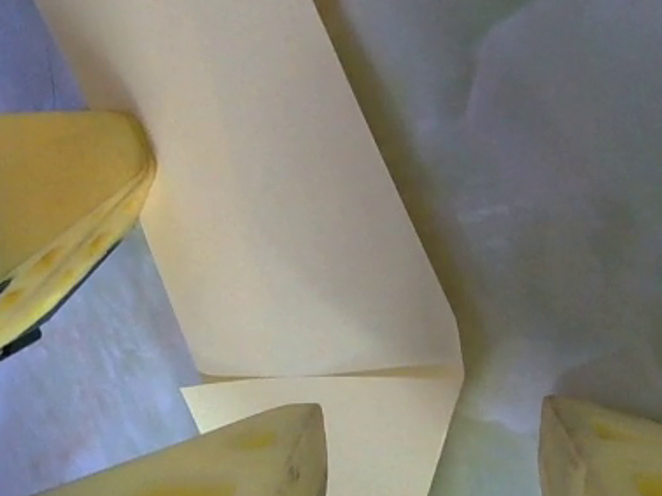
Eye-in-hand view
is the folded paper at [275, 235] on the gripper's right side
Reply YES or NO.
NO
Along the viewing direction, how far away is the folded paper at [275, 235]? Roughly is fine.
0.13 m
